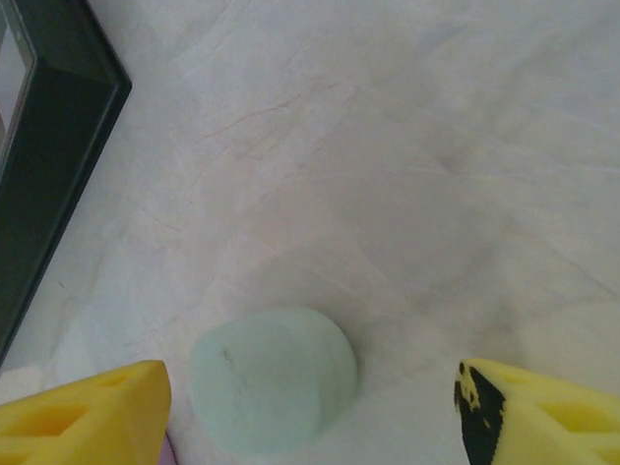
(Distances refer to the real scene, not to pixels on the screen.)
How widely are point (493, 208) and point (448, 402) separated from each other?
5.3 centimetres

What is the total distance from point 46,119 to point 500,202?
0.215m

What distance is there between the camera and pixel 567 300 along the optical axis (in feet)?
0.285

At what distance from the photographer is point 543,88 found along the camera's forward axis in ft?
0.293

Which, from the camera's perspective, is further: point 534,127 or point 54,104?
point 54,104

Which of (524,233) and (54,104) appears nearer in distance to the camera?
(524,233)

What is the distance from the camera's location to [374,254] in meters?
0.116

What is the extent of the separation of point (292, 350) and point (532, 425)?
0.057 meters

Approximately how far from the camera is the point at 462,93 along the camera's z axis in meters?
0.101

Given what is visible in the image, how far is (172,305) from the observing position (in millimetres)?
181

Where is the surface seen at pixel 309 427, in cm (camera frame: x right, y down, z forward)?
(0.0, 5.1, 10.1)

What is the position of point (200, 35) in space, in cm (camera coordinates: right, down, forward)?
(-4.8, -8.6, 16.7)

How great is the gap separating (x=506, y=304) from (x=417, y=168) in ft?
0.138

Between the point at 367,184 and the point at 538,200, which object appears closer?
the point at 538,200

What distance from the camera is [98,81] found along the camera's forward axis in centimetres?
19.6

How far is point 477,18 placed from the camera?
9.8 cm

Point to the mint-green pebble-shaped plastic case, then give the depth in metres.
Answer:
(273, 378), 0.105 metres

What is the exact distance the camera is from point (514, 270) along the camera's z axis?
0.093m
